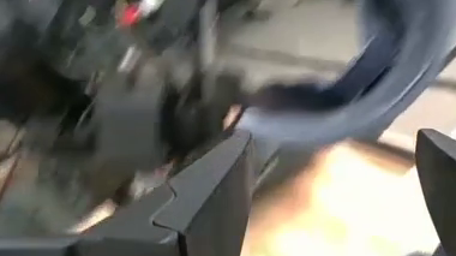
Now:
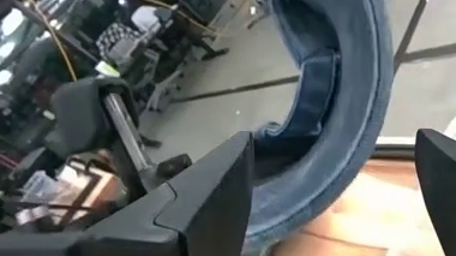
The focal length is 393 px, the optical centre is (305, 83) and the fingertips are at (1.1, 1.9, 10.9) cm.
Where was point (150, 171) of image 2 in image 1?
[211, 75]
